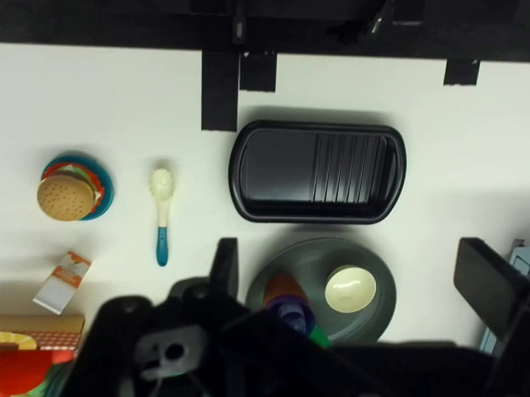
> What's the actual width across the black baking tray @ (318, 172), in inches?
5.8 in
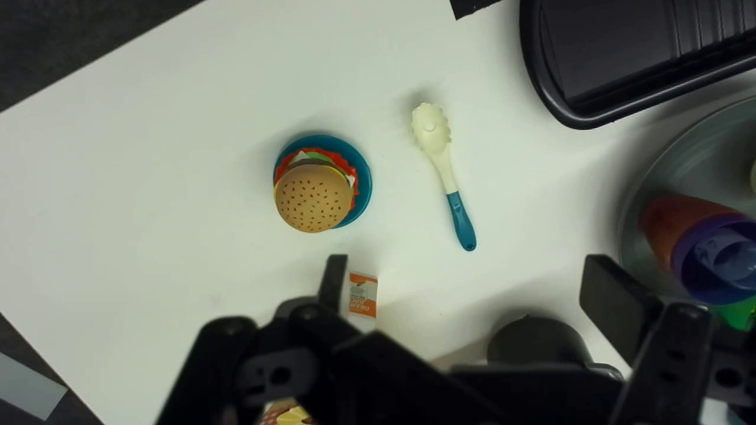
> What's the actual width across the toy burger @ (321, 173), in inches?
3.8 in
